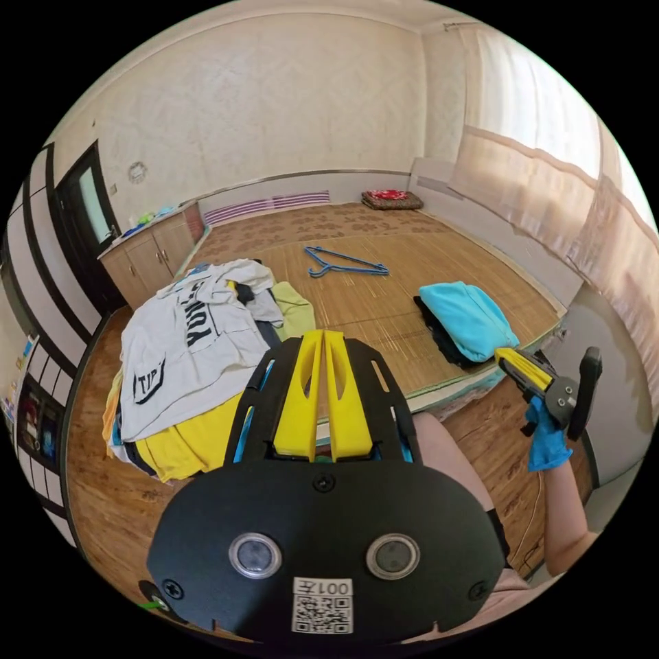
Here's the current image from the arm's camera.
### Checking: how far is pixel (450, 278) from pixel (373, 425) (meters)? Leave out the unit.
0.913

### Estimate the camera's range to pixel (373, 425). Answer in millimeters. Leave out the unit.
69

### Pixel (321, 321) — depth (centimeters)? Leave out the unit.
58.6

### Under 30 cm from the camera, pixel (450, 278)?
No.

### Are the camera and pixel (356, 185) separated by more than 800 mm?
Yes.

